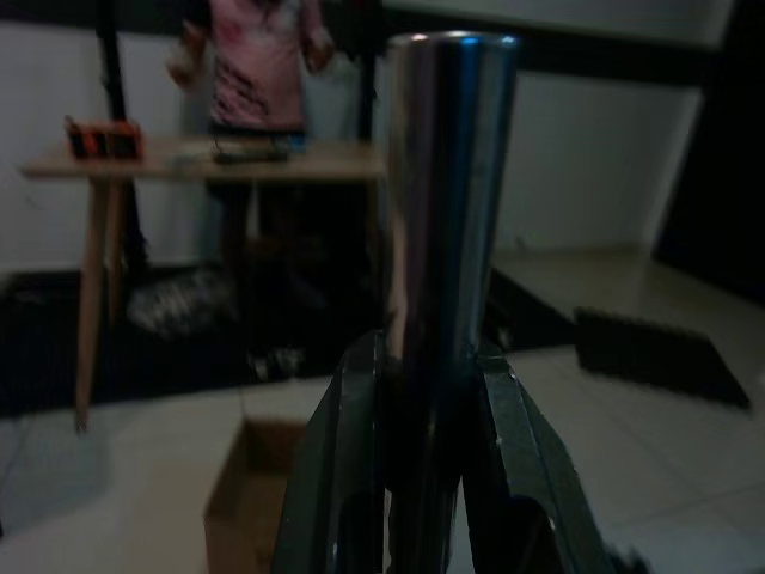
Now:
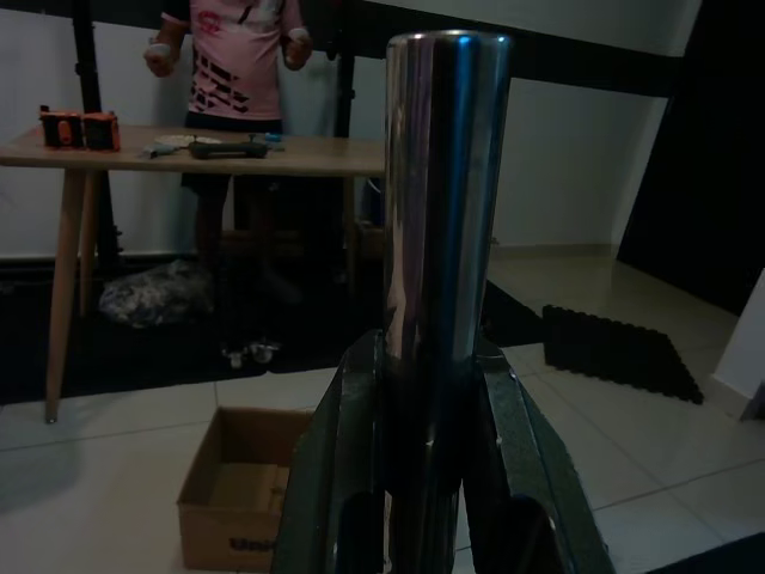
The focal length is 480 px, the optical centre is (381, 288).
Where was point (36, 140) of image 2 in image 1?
[62, 151]
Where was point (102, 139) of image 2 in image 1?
[125, 148]
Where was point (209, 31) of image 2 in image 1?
[230, 37]
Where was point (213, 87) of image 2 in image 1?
[235, 94]
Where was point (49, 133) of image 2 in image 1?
[74, 144]
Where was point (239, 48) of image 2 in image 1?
[260, 53]
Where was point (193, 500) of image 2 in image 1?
[218, 512]
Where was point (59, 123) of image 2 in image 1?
[83, 135]
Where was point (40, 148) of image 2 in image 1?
[65, 159]
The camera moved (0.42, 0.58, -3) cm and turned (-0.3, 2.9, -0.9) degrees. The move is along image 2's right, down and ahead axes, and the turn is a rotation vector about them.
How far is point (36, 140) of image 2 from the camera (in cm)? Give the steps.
Same point in image 1: (62, 151)
Lens distortion: small
With the camera's turn undone = (62, 151) rotated by (0.3, -2.9, 0.9) degrees = (28, 138)
Shift in x = 28 - 36 = -8 px, too small to triangulate
Depth: about 105.2 cm
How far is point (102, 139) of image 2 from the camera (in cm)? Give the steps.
Same point in image 1: (125, 148)
Lens distortion: small
With the camera's turn undone = (125, 148) rotated by (0.3, -2.9, 0.9) degrees = (95, 137)
Shift in x = 95 - 102 = -7 px, too small to triangulate
Depth: about 103.2 cm
